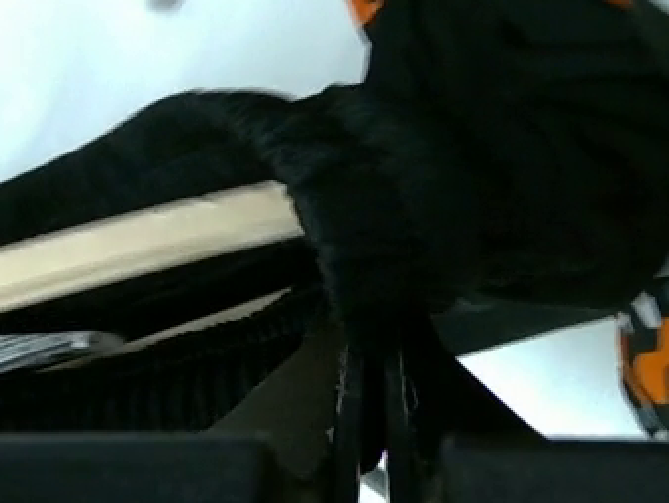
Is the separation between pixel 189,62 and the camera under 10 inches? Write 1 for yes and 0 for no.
0
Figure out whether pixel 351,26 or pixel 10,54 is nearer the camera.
pixel 351,26
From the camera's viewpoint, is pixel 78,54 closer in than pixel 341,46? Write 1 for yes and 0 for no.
0
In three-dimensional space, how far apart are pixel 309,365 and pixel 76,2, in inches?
22.2 inches
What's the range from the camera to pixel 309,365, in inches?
4.0 inches
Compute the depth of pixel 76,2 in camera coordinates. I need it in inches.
23.3 inches
